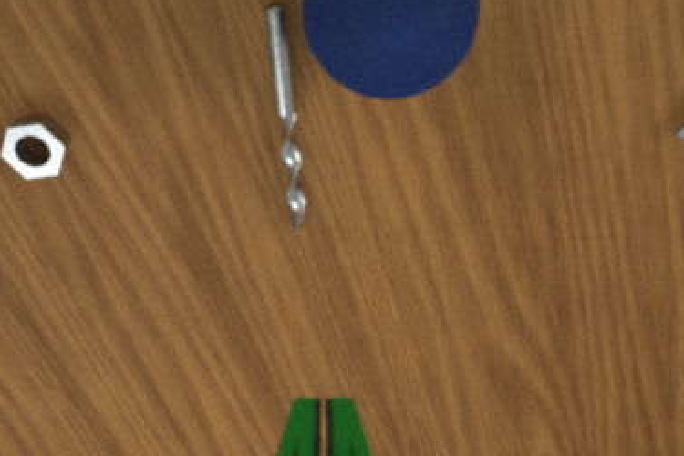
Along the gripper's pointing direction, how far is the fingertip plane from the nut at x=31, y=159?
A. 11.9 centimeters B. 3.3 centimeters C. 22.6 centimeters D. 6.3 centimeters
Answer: A
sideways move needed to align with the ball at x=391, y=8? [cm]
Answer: 1.6 centimeters right
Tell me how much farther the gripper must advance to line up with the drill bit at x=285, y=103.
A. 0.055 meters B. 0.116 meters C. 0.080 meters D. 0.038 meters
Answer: B
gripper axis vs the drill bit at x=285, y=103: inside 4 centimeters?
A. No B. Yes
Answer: B
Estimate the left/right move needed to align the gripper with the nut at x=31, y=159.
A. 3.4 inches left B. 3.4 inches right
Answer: A
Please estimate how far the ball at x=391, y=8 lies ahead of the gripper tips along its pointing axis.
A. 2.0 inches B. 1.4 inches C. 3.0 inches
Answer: C
